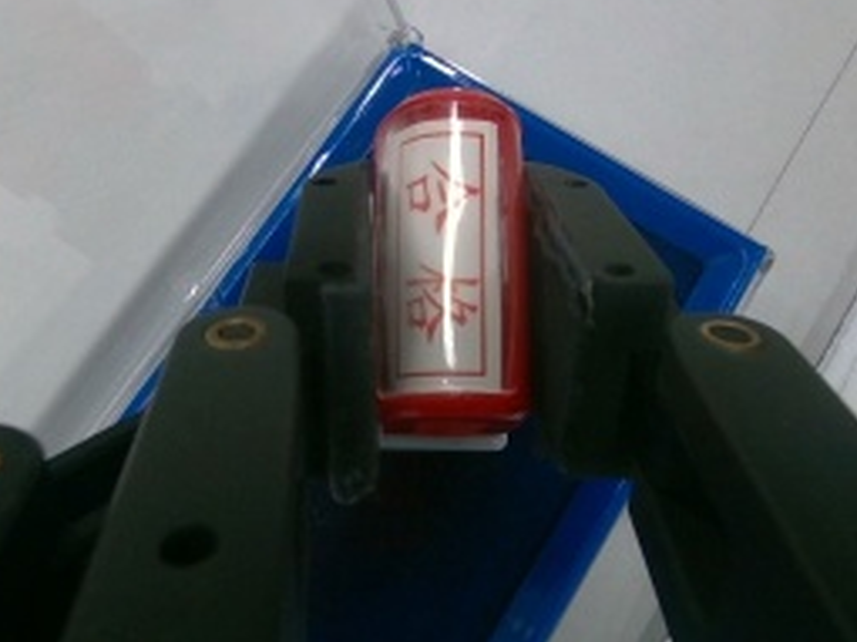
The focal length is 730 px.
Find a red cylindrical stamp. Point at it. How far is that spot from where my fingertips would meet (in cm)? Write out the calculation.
Where the fingertips would meet: at (425, 264), depth ≈ 10.8 cm
Red cylindrical stamp: at (448, 203), depth ≈ 9.8 cm
Forward = object depth - fingertip depth = 9.8 - 10.8 = -1.0 cm
Right of the fingertips ≈ 0.3 cm
Down from the fingertips ≈ -0.8 cm
Total distance = sqrt(forward^2 + right^2 + down^2) = sqrt((-1.0)^2 + 0.3^2 + (-0.8)^2) = 1.3 cm
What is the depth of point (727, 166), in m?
0.16
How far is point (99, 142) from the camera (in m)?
0.16
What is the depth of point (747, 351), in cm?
7.7
